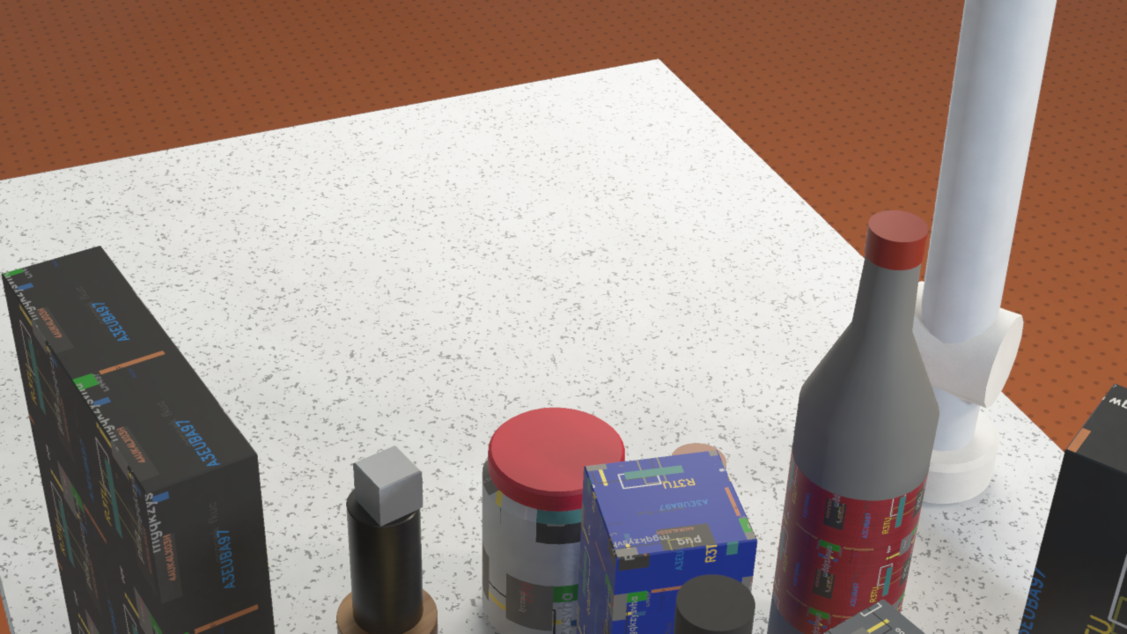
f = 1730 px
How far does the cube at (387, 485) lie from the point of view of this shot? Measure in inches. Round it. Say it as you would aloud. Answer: thirty-six inches
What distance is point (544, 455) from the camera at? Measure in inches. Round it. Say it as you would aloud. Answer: thirty-nine inches
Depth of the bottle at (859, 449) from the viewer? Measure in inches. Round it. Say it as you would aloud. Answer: thirty-six inches
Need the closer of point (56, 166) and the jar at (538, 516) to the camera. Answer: the jar at (538, 516)
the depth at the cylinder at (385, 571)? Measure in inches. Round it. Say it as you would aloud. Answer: thirty-seven inches
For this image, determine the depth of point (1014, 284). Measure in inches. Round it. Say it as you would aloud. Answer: one hundred thirteen inches
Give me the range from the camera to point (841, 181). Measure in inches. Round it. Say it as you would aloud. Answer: one hundred twenty-three inches
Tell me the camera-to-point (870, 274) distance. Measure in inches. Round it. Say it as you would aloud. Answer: thirty-five inches
